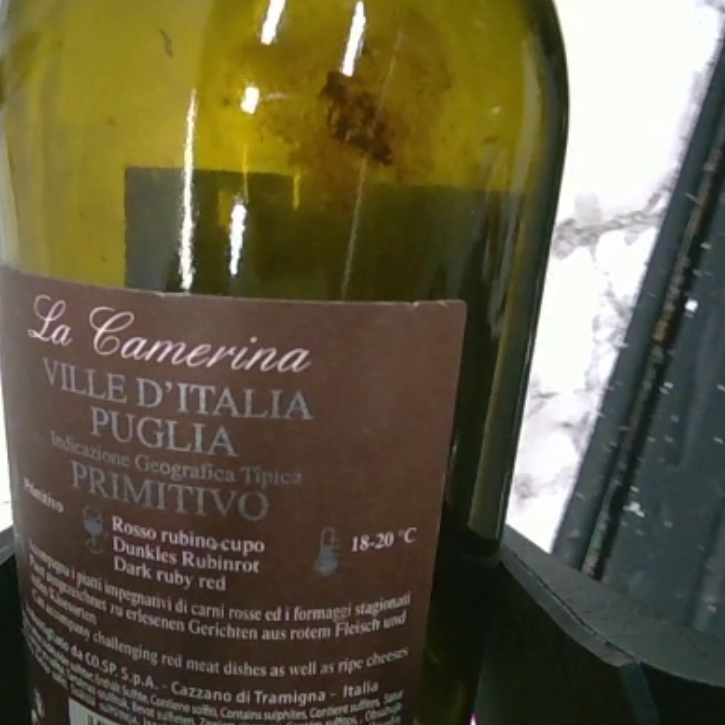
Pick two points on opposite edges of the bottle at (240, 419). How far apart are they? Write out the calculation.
Actual size ≈ 6.2 cm
Endpoints: (6, 419), (519, 419)
Apparent size = 519 − 6 = 513 px
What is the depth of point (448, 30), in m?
0.072
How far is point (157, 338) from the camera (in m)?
0.070
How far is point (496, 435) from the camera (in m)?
0.088
